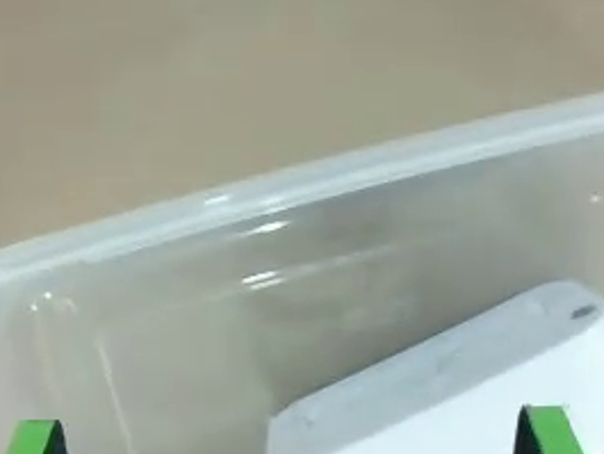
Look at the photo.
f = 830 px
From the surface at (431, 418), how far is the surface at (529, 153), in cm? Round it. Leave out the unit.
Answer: 12
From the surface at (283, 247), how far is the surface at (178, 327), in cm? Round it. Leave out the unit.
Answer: 5
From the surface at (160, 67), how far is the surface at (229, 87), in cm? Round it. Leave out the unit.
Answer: 3
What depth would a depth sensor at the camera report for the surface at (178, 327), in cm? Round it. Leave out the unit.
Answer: 34
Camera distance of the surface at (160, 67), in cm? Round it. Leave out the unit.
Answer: 32
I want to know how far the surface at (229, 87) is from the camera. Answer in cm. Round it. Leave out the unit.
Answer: 32
